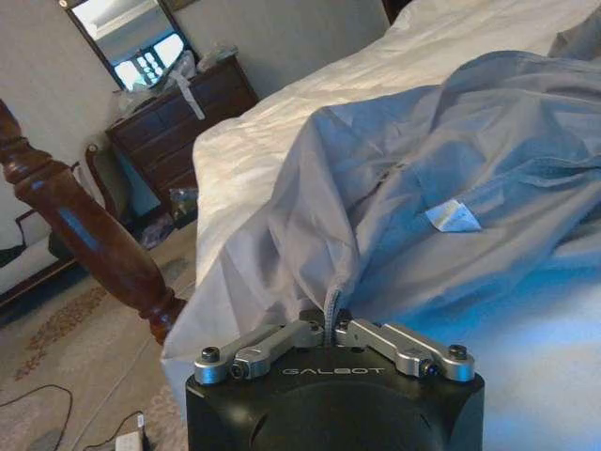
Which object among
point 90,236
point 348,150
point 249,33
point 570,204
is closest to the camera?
point 570,204

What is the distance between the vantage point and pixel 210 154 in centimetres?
123.2

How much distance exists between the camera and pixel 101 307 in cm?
237.5

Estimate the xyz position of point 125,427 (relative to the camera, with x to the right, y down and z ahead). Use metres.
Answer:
(-0.647, 0.718, 1.339)

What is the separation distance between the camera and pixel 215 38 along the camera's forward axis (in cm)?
327.2

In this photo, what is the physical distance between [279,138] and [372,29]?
130.24 inches

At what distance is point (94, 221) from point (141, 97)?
2636 millimetres

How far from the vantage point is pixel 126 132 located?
9.439 ft

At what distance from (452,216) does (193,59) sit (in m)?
3.166

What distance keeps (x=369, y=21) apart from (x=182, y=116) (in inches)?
81.53

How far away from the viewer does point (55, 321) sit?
2574mm

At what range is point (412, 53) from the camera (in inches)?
39.87

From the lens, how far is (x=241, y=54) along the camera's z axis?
3.378m

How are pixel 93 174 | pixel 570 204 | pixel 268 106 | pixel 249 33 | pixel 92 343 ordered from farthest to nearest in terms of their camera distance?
pixel 249 33 > pixel 93 174 > pixel 92 343 > pixel 268 106 > pixel 570 204

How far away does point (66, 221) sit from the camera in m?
0.612

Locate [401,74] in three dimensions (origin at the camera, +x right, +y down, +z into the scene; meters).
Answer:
(0.232, -0.364, 0.862)

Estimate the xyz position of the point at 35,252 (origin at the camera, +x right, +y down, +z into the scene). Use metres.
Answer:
(-2.059, 0.169, 2.826)

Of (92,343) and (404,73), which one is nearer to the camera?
(404,73)

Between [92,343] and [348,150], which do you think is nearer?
[348,150]

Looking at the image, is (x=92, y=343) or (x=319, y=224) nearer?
(x=319, y=224)

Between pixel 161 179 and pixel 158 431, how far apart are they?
225.0 cm

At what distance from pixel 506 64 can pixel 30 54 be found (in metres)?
3.719

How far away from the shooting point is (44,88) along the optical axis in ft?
9.982
